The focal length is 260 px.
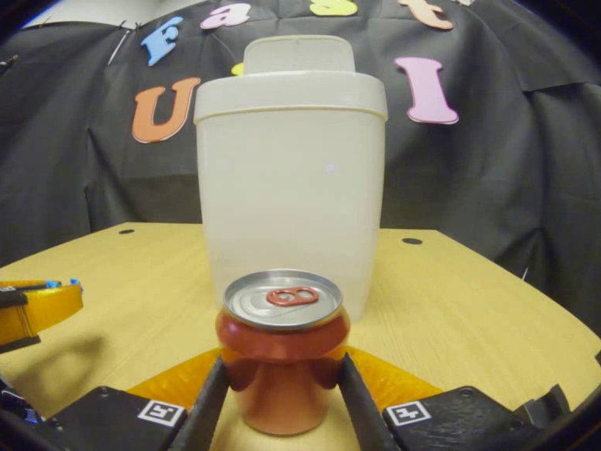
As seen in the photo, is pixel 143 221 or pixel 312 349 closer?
pixel 312 349

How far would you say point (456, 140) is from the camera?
2.044 ft

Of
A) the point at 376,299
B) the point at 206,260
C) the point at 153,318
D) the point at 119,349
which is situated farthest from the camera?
the point at 206,260

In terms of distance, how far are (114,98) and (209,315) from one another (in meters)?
1.156

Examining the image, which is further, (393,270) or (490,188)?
(490,188)

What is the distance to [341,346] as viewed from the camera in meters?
0.097

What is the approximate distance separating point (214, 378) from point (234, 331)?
0.110 feet

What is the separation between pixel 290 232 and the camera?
23.4 cm

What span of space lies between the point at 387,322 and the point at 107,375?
0.995 feet

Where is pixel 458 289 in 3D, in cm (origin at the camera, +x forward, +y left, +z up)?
(32.2, -25.0, -10.8)

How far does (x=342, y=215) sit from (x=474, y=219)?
0.681 m

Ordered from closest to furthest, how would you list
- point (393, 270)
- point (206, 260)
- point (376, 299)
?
point (376, 299) < point (393, 270) < point (206, 260)

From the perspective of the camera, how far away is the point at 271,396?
88 mm

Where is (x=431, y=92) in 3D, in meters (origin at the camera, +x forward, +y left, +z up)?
(0.590, -0.411, 0.475)

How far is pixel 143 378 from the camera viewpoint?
0.145m

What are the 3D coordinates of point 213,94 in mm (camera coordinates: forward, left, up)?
(202, 82, 148)

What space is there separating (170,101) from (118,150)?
316 millimetres

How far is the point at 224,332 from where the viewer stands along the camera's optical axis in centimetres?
9.4

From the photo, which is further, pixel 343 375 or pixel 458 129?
pixel 458 129

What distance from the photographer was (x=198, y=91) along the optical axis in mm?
209

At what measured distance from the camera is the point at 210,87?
0.656 feet

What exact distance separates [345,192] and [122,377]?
28.5cm

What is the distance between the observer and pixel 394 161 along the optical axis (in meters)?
0.678
